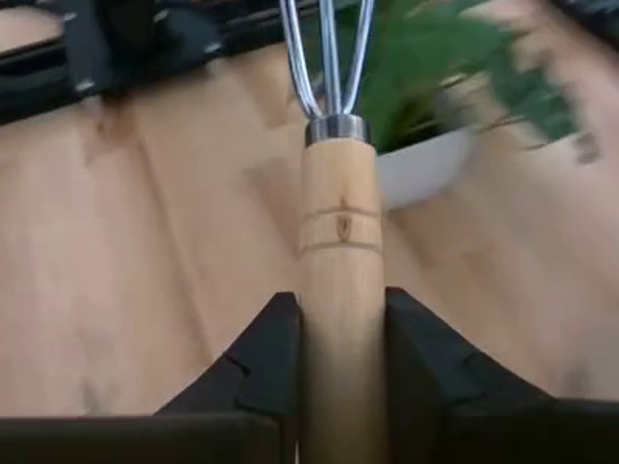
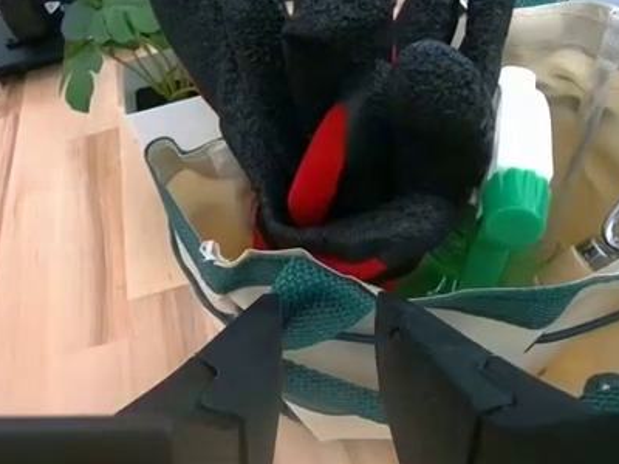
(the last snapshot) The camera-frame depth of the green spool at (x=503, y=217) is 12.3 cm.
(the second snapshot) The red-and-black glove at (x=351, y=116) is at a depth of 12.9 cm.
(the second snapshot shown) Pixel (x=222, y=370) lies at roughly 6.8 cm from the camera.
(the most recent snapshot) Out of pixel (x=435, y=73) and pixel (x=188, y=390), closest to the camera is pixel (x=188, y=390).
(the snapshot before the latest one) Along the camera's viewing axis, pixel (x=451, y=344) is 8.0 cm out.
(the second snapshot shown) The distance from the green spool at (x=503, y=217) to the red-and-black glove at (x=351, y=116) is 4.5 cm.
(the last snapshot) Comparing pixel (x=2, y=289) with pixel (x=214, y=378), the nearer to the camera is pixel (x=214, y=378).
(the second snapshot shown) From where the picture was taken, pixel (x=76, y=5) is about 30.8 cm away.
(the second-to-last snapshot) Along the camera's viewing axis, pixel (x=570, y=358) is 28.1 cm out.
